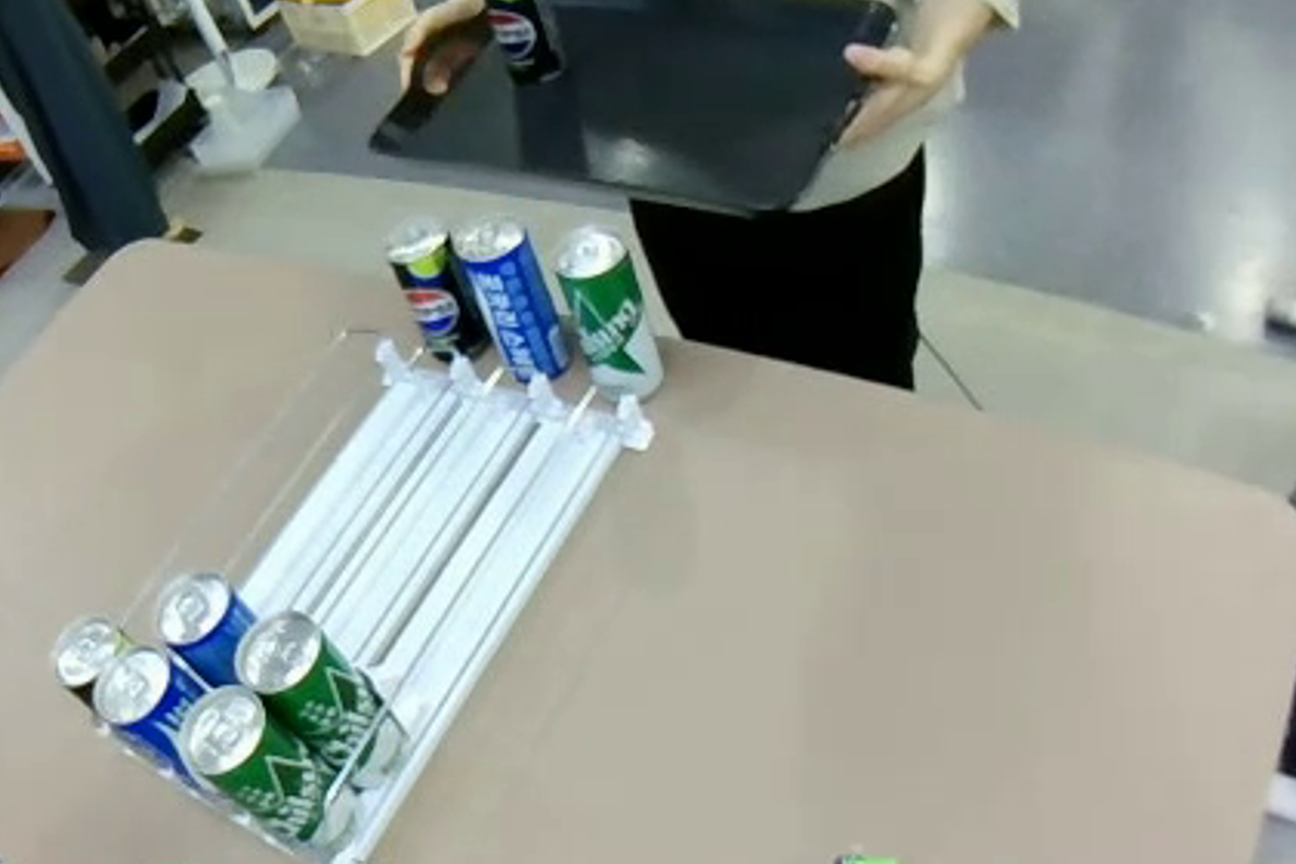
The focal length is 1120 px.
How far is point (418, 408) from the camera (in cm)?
86.7
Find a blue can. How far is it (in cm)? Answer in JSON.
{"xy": [202, 618], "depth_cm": 61.6}
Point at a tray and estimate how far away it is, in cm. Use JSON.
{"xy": [705, 94], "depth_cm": 75.9}
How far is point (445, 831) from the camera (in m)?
0.658
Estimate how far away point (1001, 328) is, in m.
1.938
